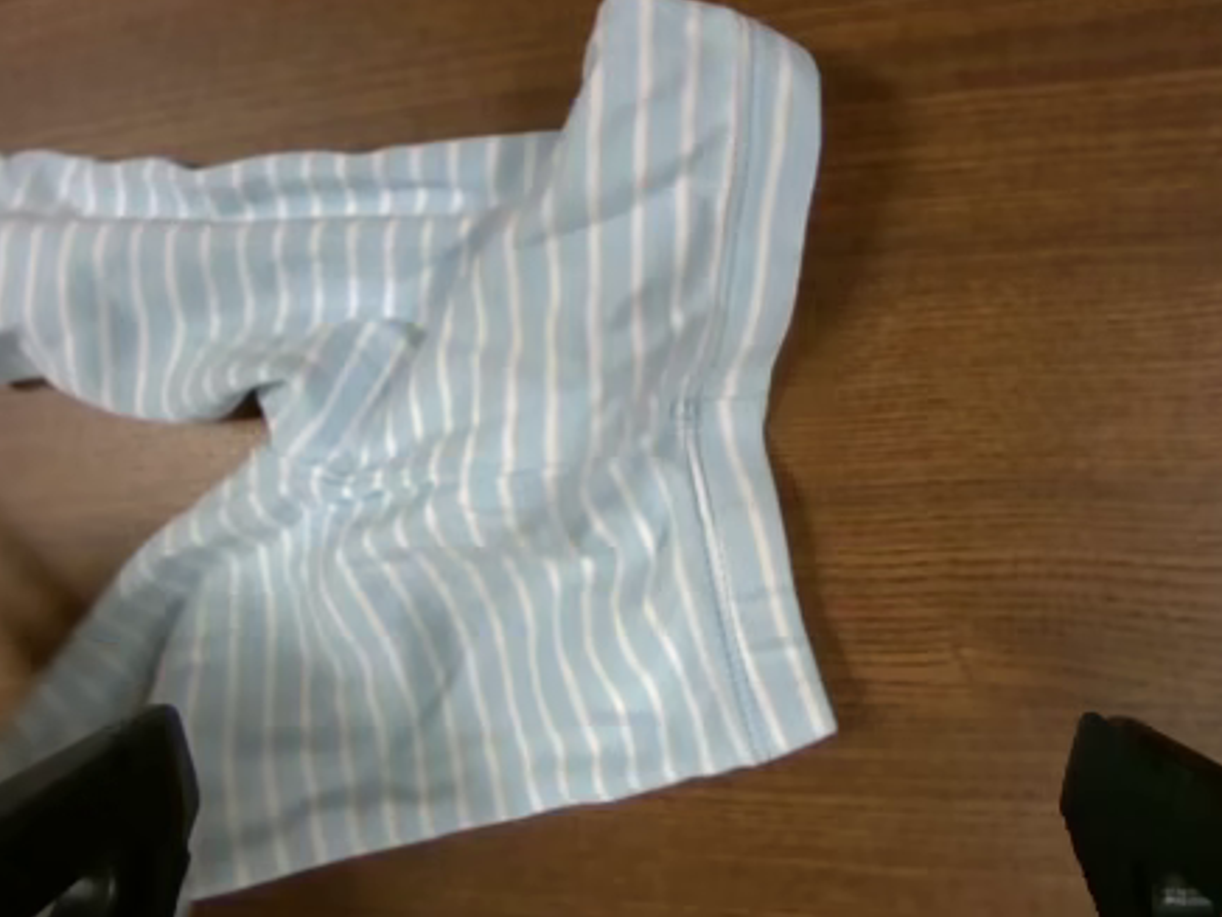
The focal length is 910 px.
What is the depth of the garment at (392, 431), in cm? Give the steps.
Real span: about 18.8 cm
Edge pixels: (322, 152), (492, 821)
Span in the image = sqrt((492 - 322)^2 + (821 - 152)^2) = 690 px
Depth = focal length * real span / span in the image = 910 * 18.8 / 690 = 24.8 cm
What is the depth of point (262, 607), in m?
0.256
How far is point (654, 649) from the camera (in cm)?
23.4
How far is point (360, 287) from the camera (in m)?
0.249
